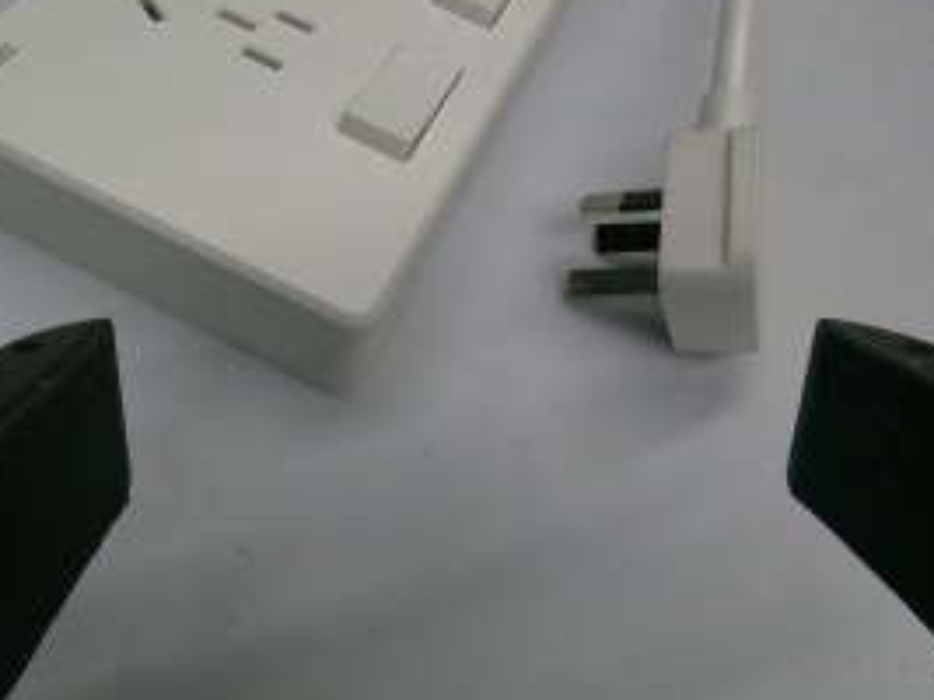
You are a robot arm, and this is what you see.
Measured point to point, the plug located at (701, 236) and the white power strip located at (211, 117) are 9 centimeters apart.
